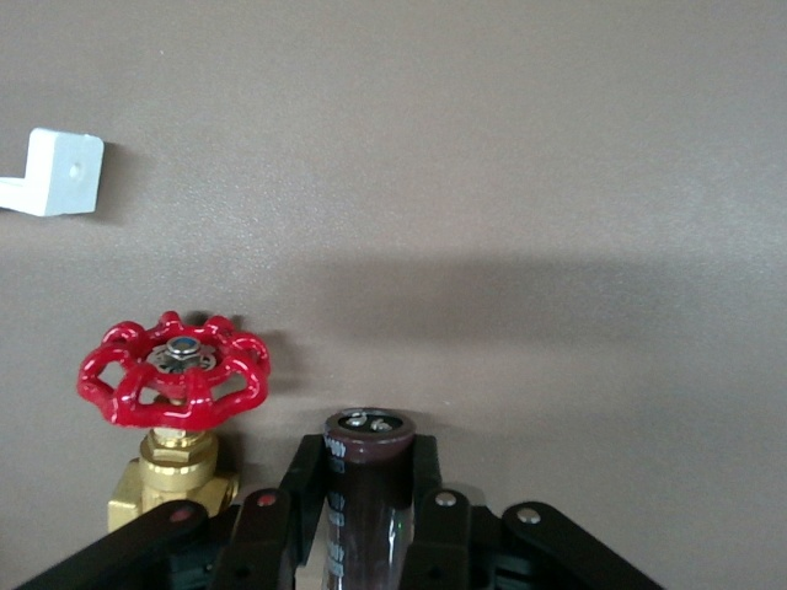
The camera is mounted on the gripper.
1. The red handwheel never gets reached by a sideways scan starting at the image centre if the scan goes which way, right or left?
right
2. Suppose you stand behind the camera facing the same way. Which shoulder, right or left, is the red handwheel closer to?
left
